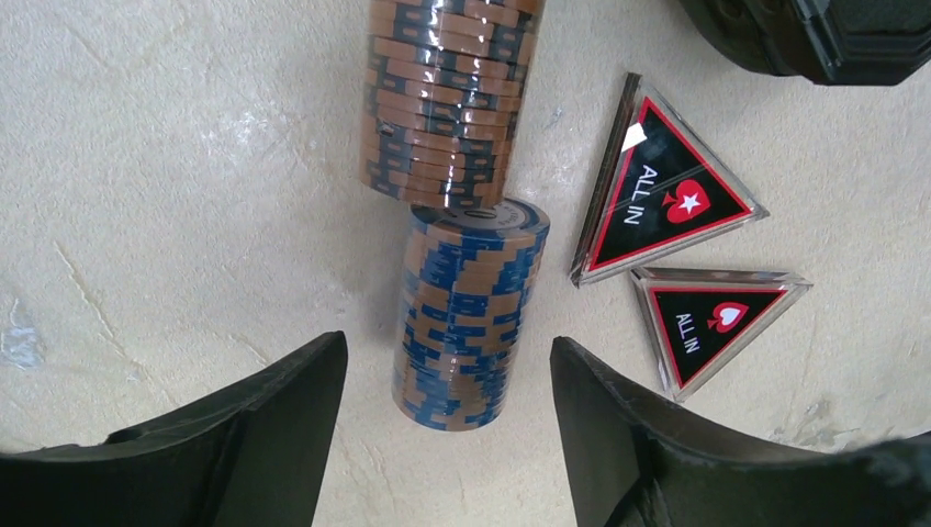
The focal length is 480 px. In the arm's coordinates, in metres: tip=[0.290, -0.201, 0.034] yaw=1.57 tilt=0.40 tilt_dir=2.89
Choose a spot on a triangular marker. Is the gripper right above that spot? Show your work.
Triangular marker: at (670, 200)
Where the gripper would land: (448, 344)
Gap right in the image ≈ 0.074 m
Gap up in the image ≈ 0.040 m
Image right, in the arm's axes = (cos(yaw), sin(yaw)) = (cos(1.57), sin(1.57)) = (0.001, 1.000)
Image up, in the arm's axes = (-sin(yaw), cos(yaw)) = (-1.000, 0.001)
Move = gap right × image right + gap up × image up = 0.074 × (0.001, 1.000) + 0.040 × (-1.000, 0.001) = (-0.040, 0.074) m
New position = tip + move = (0.290, -0.201) + (-0.040, 0.074) = (0.250, -0.127) m
Length of the move = √((-0.040)² + 0.074²) = 0.084 m
Lined up (within 0.02 m)? 0.084 ≥ 0.02, so no
